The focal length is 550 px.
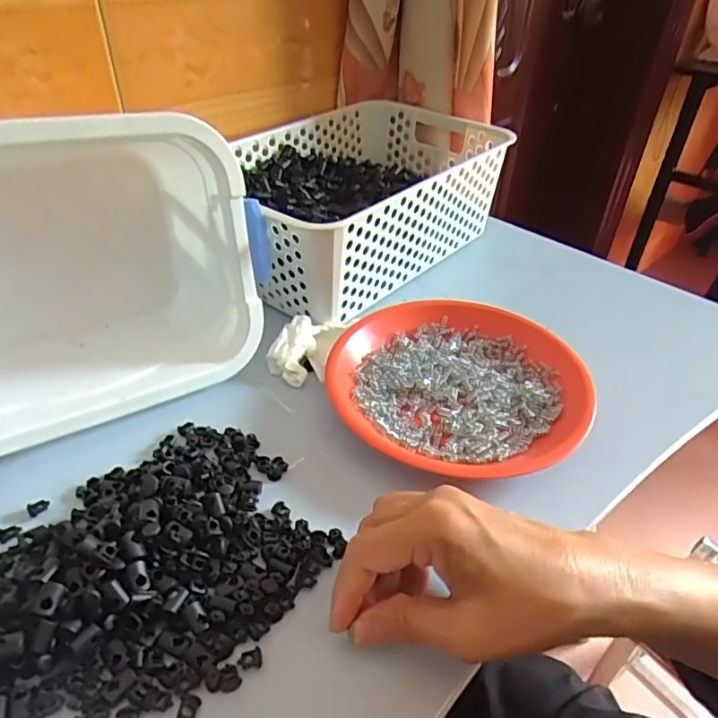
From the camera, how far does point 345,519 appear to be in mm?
337

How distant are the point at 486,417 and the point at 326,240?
17.9 cm

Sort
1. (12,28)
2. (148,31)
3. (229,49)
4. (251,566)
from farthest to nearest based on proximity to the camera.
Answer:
(229,49), (148,31), (12,28), (251,566)

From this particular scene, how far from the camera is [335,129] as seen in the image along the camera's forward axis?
63.2 cm

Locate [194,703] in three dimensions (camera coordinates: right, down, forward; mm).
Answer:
(-76, 160, 258)

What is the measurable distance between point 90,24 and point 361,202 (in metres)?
0.262

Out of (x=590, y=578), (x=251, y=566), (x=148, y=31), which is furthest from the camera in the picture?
(x=148, y=31)

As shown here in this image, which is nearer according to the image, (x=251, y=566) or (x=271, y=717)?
(x=271, y=717)

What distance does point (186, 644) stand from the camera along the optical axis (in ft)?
0.911

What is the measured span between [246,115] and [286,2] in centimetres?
11.3

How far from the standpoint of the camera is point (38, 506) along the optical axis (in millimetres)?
338

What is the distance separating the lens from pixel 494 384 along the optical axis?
0.431 m

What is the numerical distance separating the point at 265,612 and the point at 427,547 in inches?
3.83

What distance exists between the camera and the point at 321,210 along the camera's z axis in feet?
1.694

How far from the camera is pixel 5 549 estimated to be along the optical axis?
312 mm

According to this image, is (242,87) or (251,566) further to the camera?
(242,87)

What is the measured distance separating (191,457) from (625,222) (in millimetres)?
1718

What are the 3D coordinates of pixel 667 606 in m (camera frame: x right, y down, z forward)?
(0.143, 0.115, 0.256)

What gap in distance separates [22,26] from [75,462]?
12.50 inches

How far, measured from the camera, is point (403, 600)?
27.4 cm

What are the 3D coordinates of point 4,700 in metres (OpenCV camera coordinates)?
(-0.158, 0.152, 0.249)

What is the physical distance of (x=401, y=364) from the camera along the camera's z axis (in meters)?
0.442

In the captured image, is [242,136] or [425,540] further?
[242,136]
